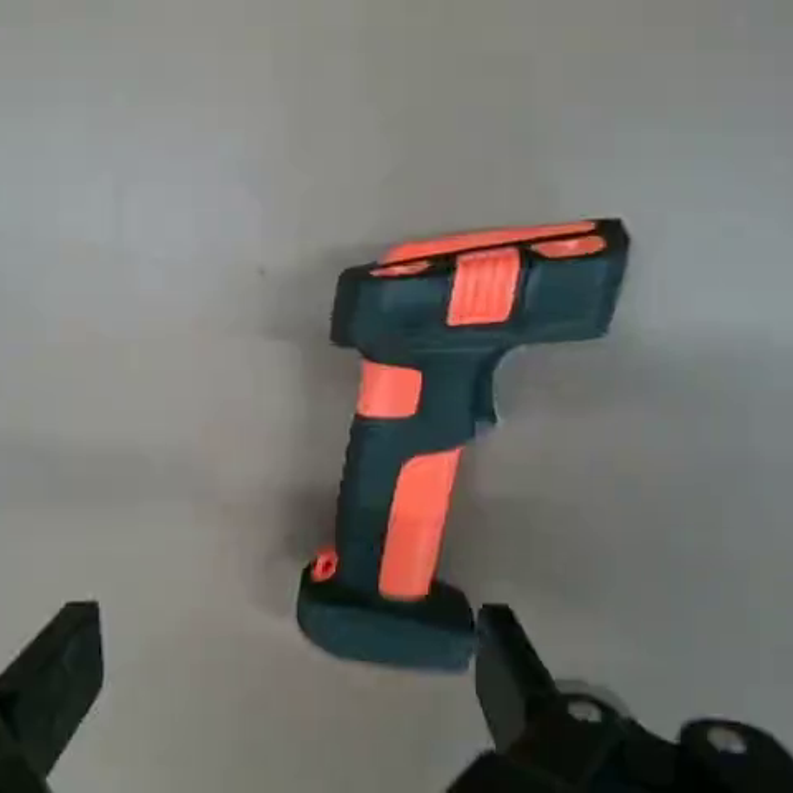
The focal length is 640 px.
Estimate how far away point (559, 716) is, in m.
0.095
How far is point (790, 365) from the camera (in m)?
0.271
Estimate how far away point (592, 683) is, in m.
0.298
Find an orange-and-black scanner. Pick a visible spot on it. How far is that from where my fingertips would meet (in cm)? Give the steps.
Where the fingertips would meet: at (292, 613), depth ≈ 15.6 cm
Orange-and-black scanner: at (432, 314), depth ≈ 21.5 cm
Ahead = object depth - fingertip depth = 21.5 - 15.6 = 5.9 cm
Right of the fingertips ≈ 4.3 cm
Down from the fingertips ≈ -8.1 cm
Straight-line distance = sqrt(ahead^2 + right^2 + down^2) = sqrt(5.9^2 + 4.3^2 + (-8.1)^2) = 10.9 cm
